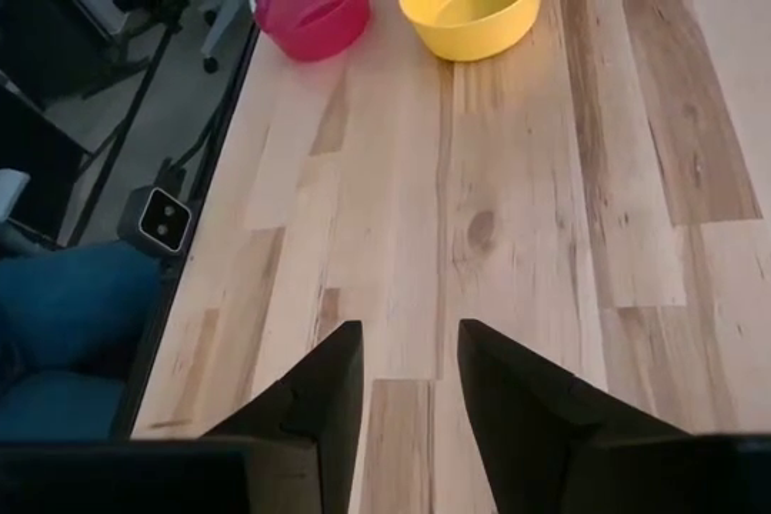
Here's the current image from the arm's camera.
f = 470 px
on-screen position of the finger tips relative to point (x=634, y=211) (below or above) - below
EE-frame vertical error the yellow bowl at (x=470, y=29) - up 10 cm
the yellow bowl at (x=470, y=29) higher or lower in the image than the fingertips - higher
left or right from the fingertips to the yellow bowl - right
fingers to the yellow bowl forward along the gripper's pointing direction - 31 cm
